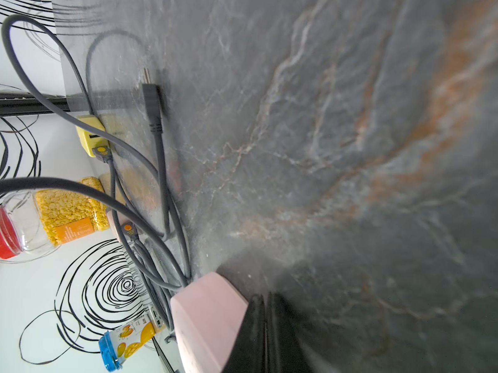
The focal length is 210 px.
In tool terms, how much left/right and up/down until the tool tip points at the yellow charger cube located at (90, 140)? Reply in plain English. 23.5 cm to the left and 1.5 cm up.
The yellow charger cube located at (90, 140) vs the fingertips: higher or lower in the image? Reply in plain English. In the image, the yellow charger cube located at (90, 140) appears higher than the fingertips.
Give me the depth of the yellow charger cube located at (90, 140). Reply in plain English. Maybe 27.6 cm.
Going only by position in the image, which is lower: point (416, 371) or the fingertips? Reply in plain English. In the image, point (416, 371) appears lower than the fingertips.
